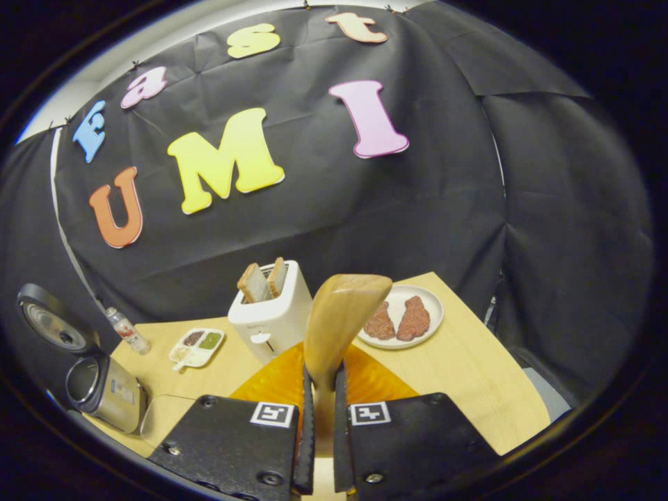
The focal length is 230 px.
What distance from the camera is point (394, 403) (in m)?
0.06

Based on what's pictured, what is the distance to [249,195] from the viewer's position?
2.023ft

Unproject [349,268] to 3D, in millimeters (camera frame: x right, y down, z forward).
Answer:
(50, 64, 710)

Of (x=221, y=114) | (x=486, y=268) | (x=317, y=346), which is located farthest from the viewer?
(x=486, y=268)

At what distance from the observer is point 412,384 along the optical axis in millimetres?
295

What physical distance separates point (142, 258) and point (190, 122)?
1.932ft

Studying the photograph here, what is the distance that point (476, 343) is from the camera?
32.8 centimetres

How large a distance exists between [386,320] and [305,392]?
40.8 centimetres

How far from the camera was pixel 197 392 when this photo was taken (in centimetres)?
32.8

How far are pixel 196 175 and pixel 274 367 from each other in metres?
0.72

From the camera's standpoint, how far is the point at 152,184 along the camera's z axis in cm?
54.7

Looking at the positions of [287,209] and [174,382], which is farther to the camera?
[287,209]

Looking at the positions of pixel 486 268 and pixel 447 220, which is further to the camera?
pixel 486 268

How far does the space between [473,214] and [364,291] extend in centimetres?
78.4

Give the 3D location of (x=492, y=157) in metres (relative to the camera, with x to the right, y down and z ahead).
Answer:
(0.597, -0.390, 0.602)

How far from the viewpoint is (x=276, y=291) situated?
404 millimetres

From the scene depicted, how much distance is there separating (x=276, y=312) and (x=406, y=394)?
0.997 ft

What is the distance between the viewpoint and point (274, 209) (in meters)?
0.63

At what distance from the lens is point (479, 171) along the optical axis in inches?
24.58

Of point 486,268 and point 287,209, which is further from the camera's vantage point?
point 486,268

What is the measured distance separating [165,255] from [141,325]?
1.331ft

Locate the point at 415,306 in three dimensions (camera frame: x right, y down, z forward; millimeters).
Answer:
(183, 141, 466)

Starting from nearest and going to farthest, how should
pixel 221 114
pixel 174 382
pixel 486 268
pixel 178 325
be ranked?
pixel 174 382 → pixel 221 114 → pixel 178 325 → pixel 486 268
